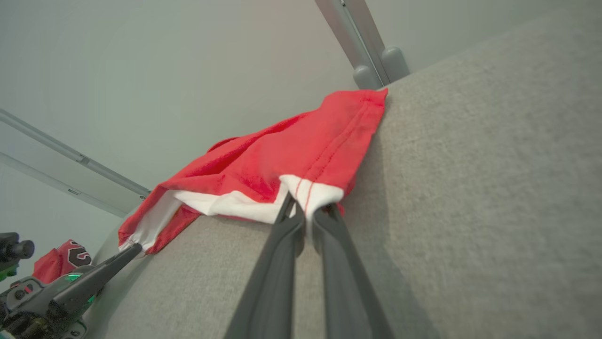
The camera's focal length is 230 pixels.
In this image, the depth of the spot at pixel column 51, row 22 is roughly 17 inches.
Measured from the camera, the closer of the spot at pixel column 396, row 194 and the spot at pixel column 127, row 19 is the spot at pixel column 396, row 194.
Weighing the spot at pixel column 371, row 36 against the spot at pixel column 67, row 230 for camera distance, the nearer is the spot at pixel column 371, row 36.
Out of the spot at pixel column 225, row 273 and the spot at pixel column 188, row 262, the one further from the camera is the spot at pixel column 188, row 262.
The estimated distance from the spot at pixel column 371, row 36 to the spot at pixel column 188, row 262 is 18 inches.
